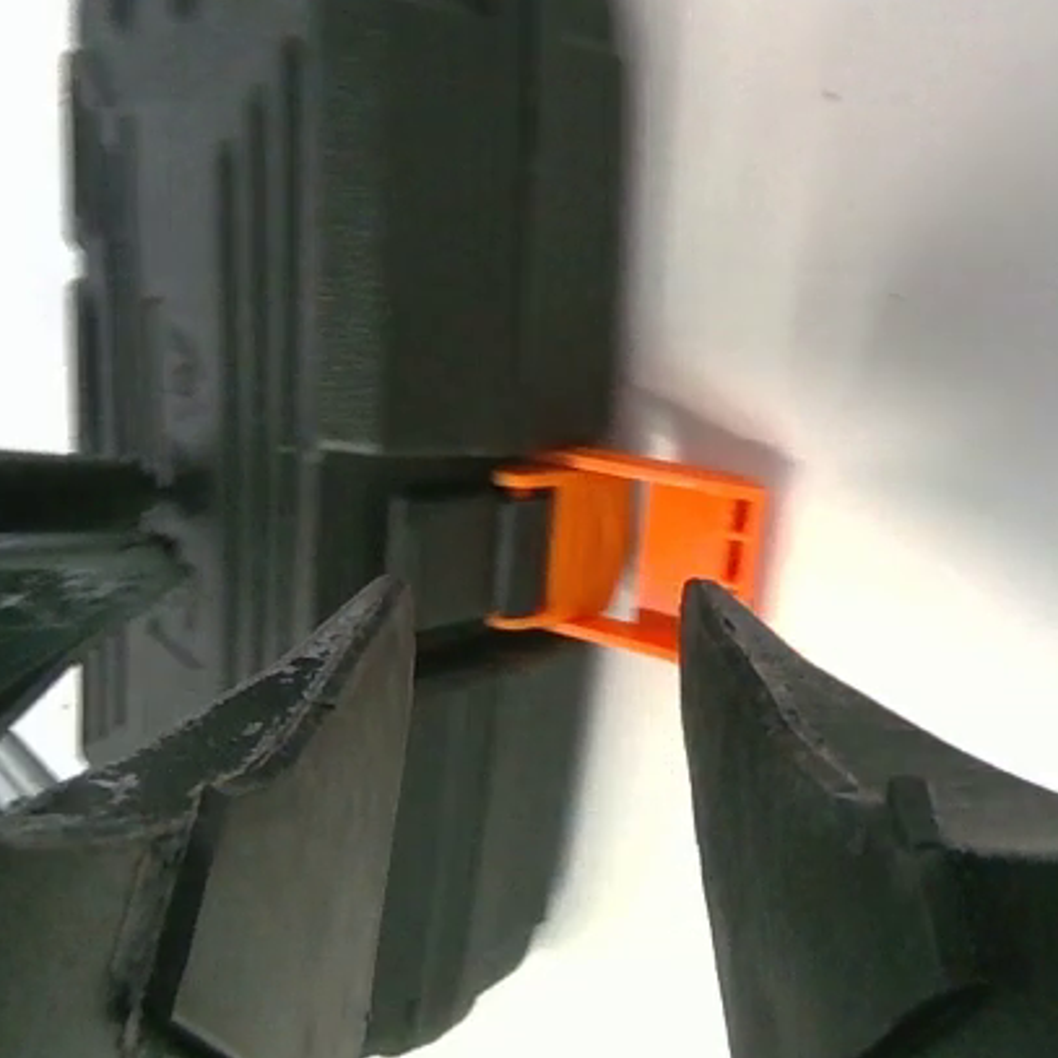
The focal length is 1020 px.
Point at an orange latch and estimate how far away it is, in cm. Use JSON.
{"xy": [697, 518], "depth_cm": 18.2}
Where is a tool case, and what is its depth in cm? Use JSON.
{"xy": [347, 66], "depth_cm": 15.5}
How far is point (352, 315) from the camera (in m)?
0.161
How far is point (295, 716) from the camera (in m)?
0.093
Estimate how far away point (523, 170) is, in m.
0.172
